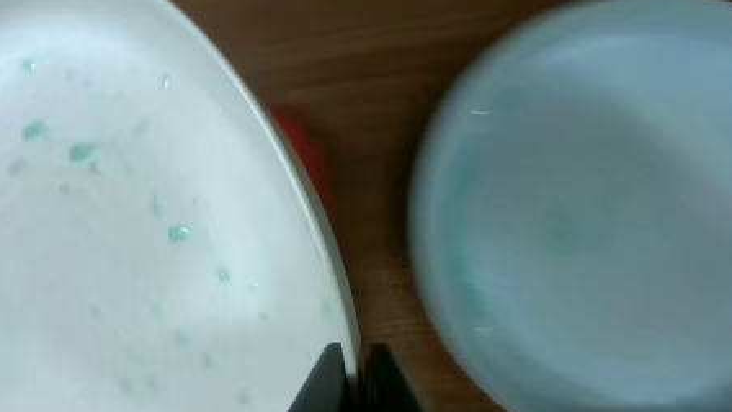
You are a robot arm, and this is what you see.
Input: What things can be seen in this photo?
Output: Two white dishes, a partly hidden red object, a brown wooden surface and dark gripper tips are in view.
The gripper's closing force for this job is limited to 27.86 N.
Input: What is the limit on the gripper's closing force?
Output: 27.86 N
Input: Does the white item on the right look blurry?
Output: Yes, the white item on the right looks blurry.
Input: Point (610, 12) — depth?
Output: About 0.213m
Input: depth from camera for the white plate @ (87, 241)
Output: About 0.110m
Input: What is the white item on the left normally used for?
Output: Holding or serving food
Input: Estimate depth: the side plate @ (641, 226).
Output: About 0.221m
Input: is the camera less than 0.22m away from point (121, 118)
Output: Yep
